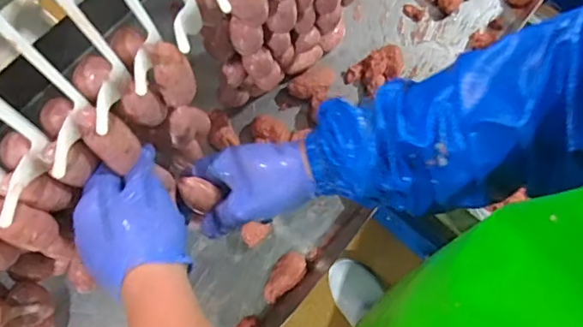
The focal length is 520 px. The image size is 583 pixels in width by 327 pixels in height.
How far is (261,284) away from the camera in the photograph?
643mm

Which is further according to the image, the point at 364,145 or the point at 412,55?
the point at 412,55

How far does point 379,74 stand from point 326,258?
25.4cm

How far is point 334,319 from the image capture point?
1.294 m

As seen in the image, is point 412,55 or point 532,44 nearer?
point 532,44

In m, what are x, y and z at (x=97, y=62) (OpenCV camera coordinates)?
(-0.138, -0.072, 0.371)

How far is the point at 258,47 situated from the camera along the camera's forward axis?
19.69 inches

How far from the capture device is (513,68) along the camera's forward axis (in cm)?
36.7

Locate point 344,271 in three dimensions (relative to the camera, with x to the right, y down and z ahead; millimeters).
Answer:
(127, 261, 1253)

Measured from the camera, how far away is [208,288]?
65.1cm

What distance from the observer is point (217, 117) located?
0.655 m

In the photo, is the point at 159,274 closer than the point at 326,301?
Yes

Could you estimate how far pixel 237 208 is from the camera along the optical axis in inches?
17.64

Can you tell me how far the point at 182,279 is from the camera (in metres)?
0.358

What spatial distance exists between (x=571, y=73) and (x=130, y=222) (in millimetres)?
316

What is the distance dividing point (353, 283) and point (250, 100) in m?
0.700

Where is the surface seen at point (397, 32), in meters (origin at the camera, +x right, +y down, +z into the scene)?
(0.150, -0.187, 0.740)

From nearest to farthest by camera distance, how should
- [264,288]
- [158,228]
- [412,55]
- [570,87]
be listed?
[570,87] < [158,228] < [264,288] < [412,55]

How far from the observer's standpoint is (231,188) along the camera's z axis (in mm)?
455

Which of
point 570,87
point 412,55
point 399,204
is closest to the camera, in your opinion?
point 570,87

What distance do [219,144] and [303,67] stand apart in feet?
0.494

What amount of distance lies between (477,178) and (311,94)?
324mm

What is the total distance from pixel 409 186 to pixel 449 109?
0.066 metres
